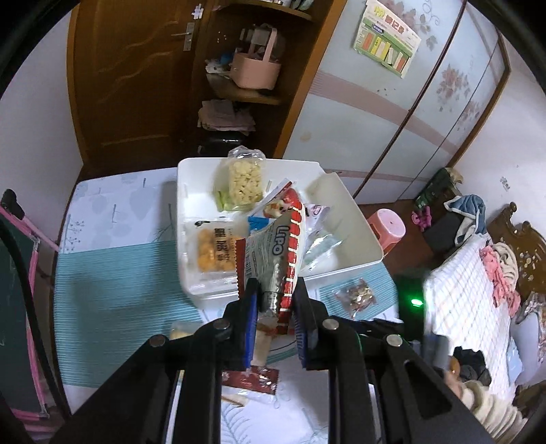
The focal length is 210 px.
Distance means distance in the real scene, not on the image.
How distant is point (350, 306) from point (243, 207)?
27.1 centimetres

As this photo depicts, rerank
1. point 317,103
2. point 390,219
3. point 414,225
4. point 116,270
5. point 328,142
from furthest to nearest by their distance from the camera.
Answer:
point 414,225 → point 390,219 → point 328,142 → point 317,103 → point 116,270

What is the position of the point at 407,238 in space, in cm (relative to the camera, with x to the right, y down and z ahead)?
(126.5, 7.1, 164.6)

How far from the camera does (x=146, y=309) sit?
25.4 cm

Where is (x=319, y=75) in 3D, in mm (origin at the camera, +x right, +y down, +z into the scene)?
(194, -628, 662)

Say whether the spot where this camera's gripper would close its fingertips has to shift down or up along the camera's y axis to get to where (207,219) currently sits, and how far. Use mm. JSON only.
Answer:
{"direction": "up", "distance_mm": 56}

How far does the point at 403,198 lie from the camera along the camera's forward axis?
194.5 cm

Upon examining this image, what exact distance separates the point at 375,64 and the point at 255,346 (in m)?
1.114

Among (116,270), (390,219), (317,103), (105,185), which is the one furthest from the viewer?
(390,219)

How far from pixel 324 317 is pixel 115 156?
1.714 m

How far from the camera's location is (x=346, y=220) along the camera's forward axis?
0.410 m

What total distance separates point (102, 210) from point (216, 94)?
0.678 meters

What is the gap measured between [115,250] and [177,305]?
0.151 meters

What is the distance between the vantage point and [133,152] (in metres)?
1.227

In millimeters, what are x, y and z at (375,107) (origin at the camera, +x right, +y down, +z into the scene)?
(551, -650, 865)

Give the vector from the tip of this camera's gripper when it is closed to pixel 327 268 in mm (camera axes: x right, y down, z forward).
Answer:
(107, 38, 254)

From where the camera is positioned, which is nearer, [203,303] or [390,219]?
[203,303]

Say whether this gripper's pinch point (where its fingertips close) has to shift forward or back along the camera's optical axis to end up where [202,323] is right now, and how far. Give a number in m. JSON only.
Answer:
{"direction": "forward", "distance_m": 0.139}

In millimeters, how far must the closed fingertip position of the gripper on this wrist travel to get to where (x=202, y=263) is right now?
184

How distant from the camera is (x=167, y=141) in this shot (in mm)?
1293

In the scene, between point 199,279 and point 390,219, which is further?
point 390,219

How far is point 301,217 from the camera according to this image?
0.358ft

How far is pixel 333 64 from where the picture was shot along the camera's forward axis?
0.620 m

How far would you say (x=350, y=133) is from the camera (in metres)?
0.984

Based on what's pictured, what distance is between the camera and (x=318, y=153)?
105.6 centimetres

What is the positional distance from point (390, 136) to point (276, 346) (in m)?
1.349

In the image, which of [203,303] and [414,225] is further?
[414,225]
